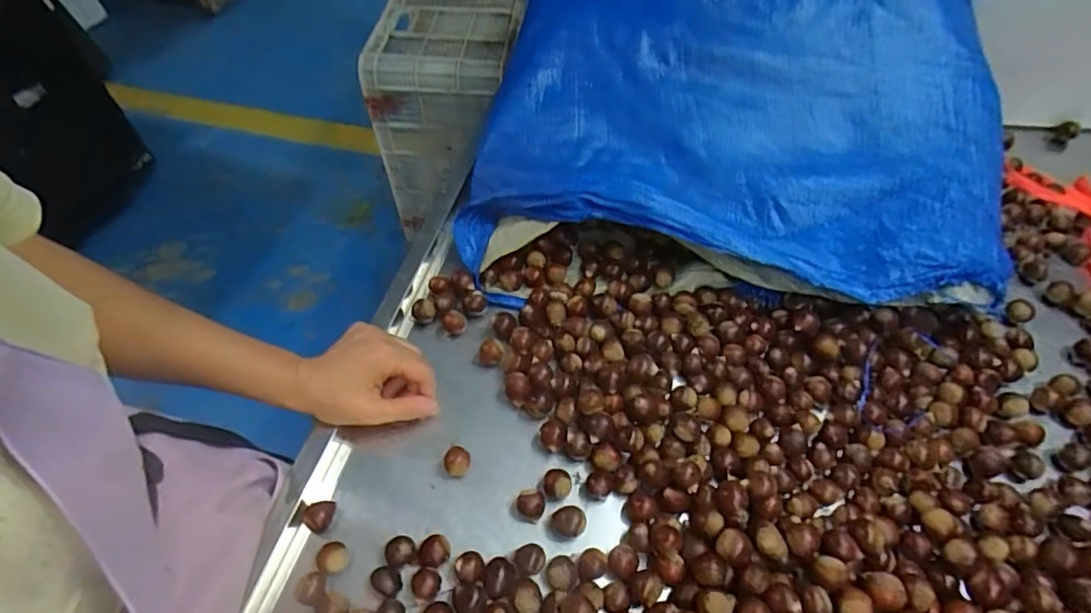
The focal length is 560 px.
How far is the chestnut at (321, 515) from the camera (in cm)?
43.4
